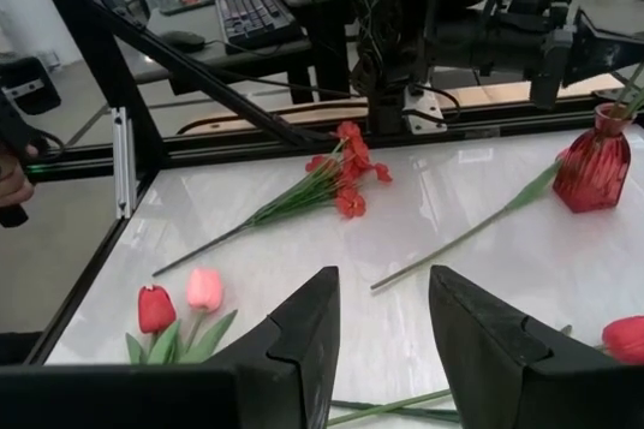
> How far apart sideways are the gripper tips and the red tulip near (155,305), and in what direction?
Roughly 19.3 centimeters left for the red tulip near (155,305).
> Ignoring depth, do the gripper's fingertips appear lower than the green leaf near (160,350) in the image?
No.
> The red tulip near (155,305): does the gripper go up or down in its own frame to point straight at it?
In the end effector's frame, pointing straight at the red tulip near (155,305) requires the gripper to move down.
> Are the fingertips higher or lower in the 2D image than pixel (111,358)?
The fingertips are higher in the 2D image.
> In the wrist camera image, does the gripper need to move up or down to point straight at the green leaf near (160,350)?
Go down to aim at the green leaf near (160,350).
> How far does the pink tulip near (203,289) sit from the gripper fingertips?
That's about 31.7 centimeters.
